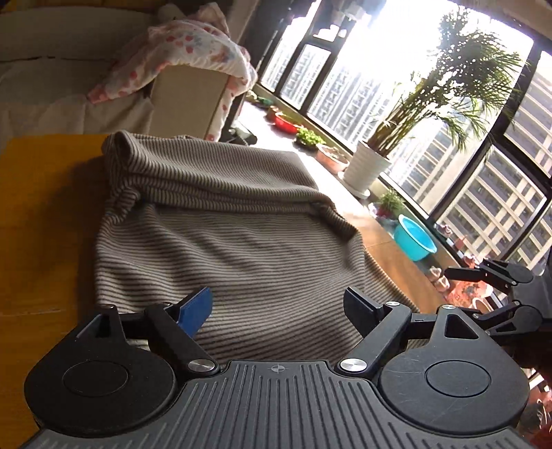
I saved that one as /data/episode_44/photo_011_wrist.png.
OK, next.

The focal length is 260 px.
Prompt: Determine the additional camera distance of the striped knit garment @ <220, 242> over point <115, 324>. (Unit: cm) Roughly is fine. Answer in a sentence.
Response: Subtracting the depth of point <115, 324> from that of the striped knit garment @ <220, 242> gives 16cm.

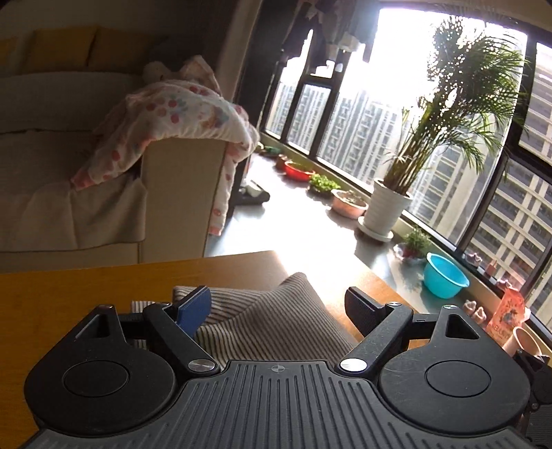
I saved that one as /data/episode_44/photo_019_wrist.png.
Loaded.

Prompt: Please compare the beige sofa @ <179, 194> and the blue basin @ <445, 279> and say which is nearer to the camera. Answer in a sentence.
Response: Between the beige sofa @ <179, 194> and the blue basin @ <445, 279>, the lens is nearest to the beige sofa.

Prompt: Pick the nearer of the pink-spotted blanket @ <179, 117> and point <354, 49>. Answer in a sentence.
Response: Looking at the pink-spotted blanket @ <179, 117> and point <354, 49>, the camera sits closer to the pink-spotted blanket @ <179, 117>.

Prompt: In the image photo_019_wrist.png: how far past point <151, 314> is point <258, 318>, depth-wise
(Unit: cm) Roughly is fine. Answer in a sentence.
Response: The additional distance from the camera to point <258, 318>, beyond point <151, 314>, is 12cm.

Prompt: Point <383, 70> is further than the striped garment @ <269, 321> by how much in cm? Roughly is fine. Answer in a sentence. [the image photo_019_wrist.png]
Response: The extra depth of point <383, 70> over the striped garment @ <269, 321> is 185cm.

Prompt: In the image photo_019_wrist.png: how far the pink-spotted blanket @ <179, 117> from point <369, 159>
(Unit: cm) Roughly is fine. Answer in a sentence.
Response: As the crow flies, the pink-spotted blanket @ <179, 117> to point <369, 159> is 227cm.

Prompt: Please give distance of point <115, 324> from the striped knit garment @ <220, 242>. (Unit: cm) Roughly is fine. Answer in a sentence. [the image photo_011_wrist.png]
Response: The distance of point <115, 324> from the striped knit garment @ <220, 242> is about 16cm.

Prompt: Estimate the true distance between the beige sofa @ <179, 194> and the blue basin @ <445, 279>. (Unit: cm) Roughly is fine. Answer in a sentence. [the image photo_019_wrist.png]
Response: The distance separating the beige sofa @ <179, 194> and the blue basin @ <445, 279> is roughly 160cm.

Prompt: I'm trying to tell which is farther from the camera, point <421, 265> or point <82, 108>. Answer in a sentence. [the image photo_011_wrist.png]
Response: Between point <421, 265> and point <82, 108>, the one lying at greater depth is point <421, 265>.

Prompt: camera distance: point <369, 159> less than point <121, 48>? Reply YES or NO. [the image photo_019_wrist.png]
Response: NO

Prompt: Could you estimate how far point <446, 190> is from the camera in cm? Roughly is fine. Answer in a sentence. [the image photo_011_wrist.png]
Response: The depth of point <446, 190> is 177cm.

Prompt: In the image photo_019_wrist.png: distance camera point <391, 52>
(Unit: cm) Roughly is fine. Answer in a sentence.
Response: The camera is separated from point <391, 52> by 190cm.

